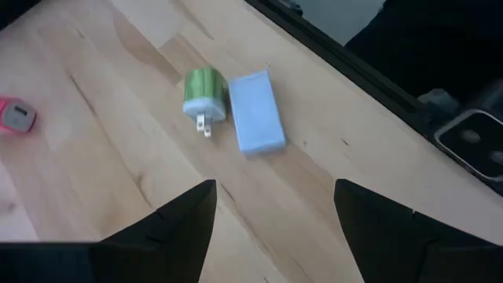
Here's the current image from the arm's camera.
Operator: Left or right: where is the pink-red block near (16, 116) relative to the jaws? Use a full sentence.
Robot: In the photo, the pink-red block near (16, 116) is found to the left of the gripper.
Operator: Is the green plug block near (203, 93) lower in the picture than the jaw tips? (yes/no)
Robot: No.
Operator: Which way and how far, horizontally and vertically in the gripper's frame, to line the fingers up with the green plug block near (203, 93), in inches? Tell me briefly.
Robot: Move 1.8 inches to the left and 1.1 inches up.
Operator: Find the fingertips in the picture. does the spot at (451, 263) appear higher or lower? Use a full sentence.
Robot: In the picture, the spot at (451, 263) appears lower than the fingertips.
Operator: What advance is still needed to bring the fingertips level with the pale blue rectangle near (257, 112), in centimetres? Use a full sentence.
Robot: Along the gripper's pointing direction, the pale blue rectangle near (257, 112) lies ahead of the fingertips by 8.4 centimetres.
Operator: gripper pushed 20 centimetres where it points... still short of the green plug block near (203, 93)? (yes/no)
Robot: No.
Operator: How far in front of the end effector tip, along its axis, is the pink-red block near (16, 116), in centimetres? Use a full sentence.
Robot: The pink-red block near (16, 116) lies ahead of the gripper tips, along the gripper axis, by 11.8 centimetres.
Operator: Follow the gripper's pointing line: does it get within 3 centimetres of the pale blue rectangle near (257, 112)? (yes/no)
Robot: Yes.
